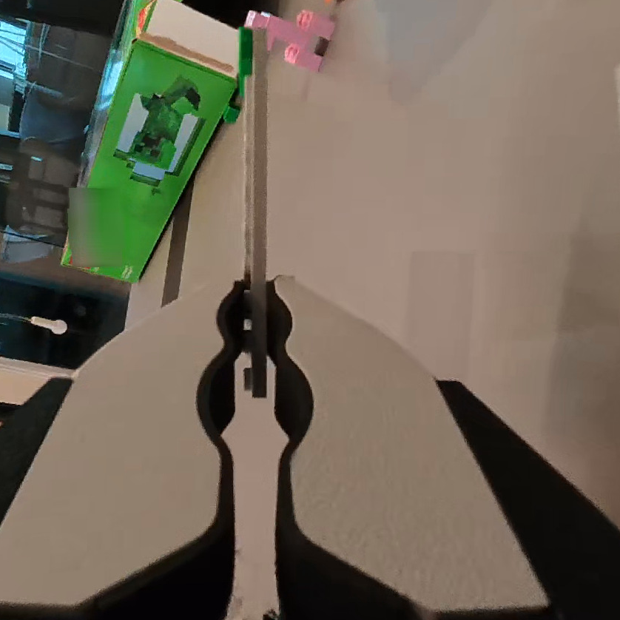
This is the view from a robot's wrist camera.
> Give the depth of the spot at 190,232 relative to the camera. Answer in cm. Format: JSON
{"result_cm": 45.4}
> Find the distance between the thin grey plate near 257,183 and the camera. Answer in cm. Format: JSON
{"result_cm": 12.6}
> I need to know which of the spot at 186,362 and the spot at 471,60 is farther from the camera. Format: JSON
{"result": "spot at 471,60"}
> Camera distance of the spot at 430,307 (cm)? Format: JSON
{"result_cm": 18.1}
